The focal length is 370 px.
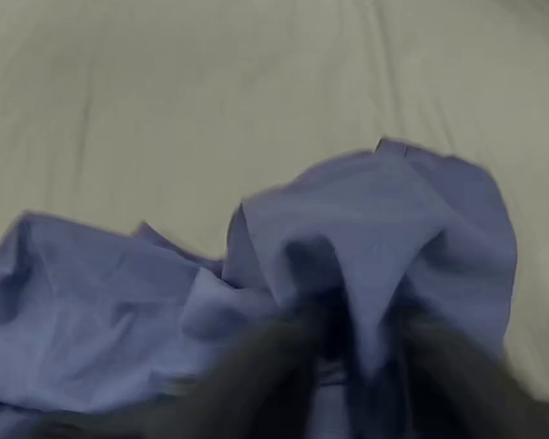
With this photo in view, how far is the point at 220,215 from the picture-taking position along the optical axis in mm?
248

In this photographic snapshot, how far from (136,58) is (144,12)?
9.2 cm

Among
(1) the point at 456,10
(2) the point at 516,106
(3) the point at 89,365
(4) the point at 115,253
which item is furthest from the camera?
(1) the point at 456,10

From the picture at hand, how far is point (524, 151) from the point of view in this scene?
279 mm

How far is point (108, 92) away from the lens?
30.4 centimetres

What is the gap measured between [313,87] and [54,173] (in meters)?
0.231

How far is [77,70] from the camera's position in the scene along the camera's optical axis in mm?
319

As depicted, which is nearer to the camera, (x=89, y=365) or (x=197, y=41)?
(x=89, y=365)

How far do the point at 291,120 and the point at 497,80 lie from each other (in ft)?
0.798

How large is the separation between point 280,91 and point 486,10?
37.1 centimetres

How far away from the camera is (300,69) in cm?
32.1

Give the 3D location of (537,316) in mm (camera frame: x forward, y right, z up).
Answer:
(207, 175, -78)

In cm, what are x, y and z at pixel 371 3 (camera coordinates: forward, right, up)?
(39.2, 11.4, 27.0)

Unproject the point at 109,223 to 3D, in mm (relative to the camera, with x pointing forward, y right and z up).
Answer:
(243, -114, -7)

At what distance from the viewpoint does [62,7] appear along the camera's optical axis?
0.381m

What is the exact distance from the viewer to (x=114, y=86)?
0.307m

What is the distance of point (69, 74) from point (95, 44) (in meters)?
0.049

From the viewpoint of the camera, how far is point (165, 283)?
0.193m

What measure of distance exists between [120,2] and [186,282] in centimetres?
37.8

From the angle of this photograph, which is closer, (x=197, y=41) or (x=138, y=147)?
(x=138, y=147)

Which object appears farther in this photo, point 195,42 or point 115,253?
point 195,42

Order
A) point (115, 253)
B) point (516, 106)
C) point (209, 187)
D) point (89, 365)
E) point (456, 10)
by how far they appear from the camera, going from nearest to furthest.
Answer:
point (89, 365)
point (115, 253)
point (209, 187)
point (516, 106)
point (456, 10)

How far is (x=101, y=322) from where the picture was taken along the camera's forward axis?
0.182 m
